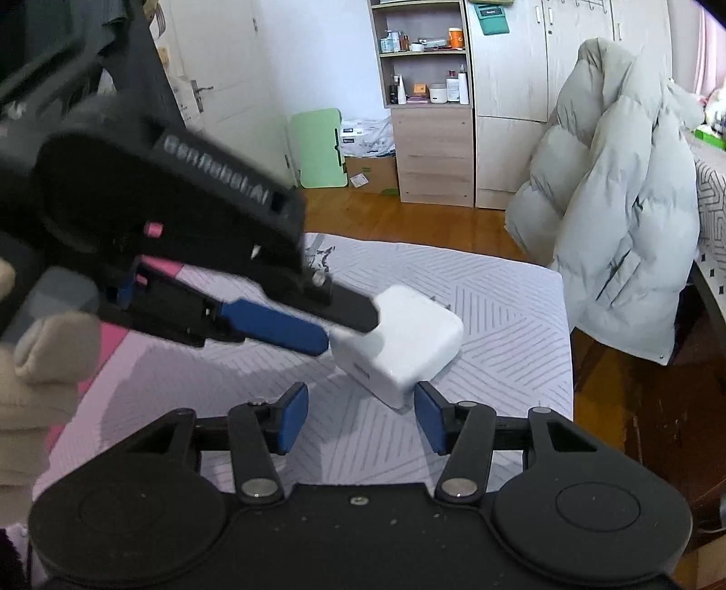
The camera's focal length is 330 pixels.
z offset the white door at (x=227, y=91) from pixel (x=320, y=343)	140 cm
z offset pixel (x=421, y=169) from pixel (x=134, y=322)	170 cm
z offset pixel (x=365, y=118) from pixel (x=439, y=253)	167 cm
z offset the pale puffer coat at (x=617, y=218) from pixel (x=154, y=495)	39 cm
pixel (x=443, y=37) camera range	138 cm
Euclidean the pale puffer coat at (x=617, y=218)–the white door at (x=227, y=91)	204 cm
